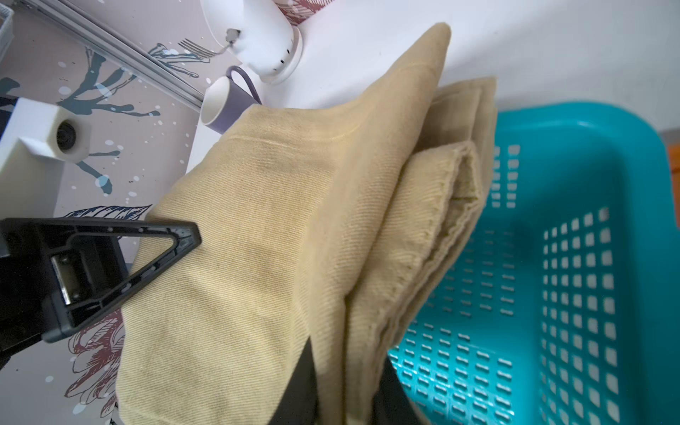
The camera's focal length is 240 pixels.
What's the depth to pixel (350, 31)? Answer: 41.2 cm, roughly.
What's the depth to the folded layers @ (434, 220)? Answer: 7.6 cm, roughly.
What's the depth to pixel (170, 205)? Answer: 19.0 cm, roughly.
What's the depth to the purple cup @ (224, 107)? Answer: 36.5 cm, roughly.
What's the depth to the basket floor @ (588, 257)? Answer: 14.0 cm, roughly.
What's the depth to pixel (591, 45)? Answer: 21.9 cm, roughly.
